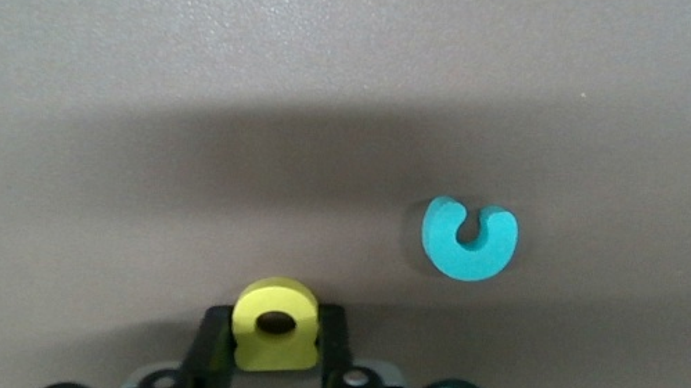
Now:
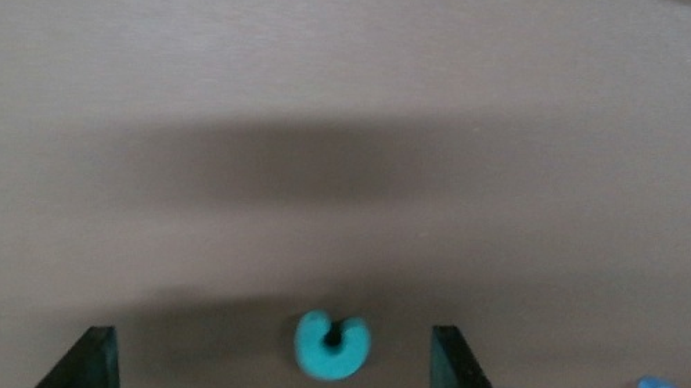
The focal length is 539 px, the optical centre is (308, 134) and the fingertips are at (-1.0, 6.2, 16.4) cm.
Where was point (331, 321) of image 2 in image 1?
[465, 209]
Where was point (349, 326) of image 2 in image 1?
[489, 214]
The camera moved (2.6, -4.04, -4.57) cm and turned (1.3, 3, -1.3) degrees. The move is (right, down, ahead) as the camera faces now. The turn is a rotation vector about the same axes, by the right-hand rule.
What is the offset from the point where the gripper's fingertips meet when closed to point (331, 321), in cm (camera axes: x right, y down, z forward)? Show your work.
Match in image 1: (465, 209)
Lens distortion: small
With the camera's turn undone = (465, 209) rotated by (-1.3, -3, 1.3) degrees = (433, 224)
Disparity in x = 433 - 331 = 102 px
Pixels from centre = 433 - 308 = 125 px
Depth = (focal length * move right - pixels from centre * move ahead) / disparity = (539 * 2.6 - 125 * (-4.57)) / 102 = (1401.4 - (-571.25)) / 102 = 1972.65 / 102 = 19.3 cm
Right of the camera = (x - centre x) * depth / focal length = (331 - 308) * 19.3 / 539 = 0.8 cm
Down from the camera = (y - centre y) * depth / focal length = (321 - 134) * 19.3 / 539 = 6.7 cm
Offset = (right, down, depth) - fingertips = (0.8, 6.7, 19.3) - (-1.0, 6.2, 16.4) = (1.8, 0.5, 2.9) cm
Between the fingers? no
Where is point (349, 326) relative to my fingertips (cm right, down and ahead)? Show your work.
Match in image 1: (489, 214)
Lens distortion: small
With the camera's turn undone = (489, 214) rotated by (-1.3, -3, 1.3) degrees = (457, 229)
Disparity in x = 457 - 349 = 108 px
Pixels from centre = 457 - 308 = 149 px
Depth = (focal length * move right - pixels from centre * move ahead) / disparity = (539 * 2.6 - 149 * (-4.57)) / 108 = (1401.4 - (-680.93)) / 108 = 2082.33 / 108 = 19.3 cm
Right of the camera = (x - centre x) * depth / focal length = (349 - 308) * 19.3 / 539 = 1.5 cm
Down from the camera = (y - centre y) * depth / focal length = (326 - 134) * 19.3 / 539 = 6.9 cm
Offset = (right, down, depth) - fingertips = (1.5, 6.9, 19.3) - (-1.0, 6.2, 16.4) = (2.5, 0.7, 2.9) cm
Between the fingers? no
